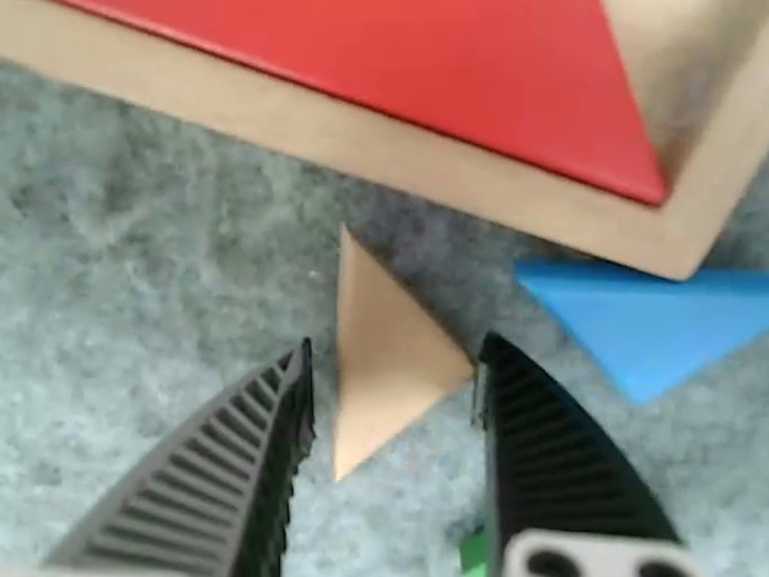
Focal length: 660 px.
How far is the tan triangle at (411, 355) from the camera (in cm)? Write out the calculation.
True size ≈ 2.3 cm
Endpoints: (336, 353), (467, 357)
Size in the image = sqrt((467 - 336)^2 + (357 - 353)^2) = 131 px
Depth = focal length * true size / size in the image = 660 * 2.3 / 131 = 11.6 cm
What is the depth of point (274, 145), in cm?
9.7
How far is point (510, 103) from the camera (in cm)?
9.5
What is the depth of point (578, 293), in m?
0.107
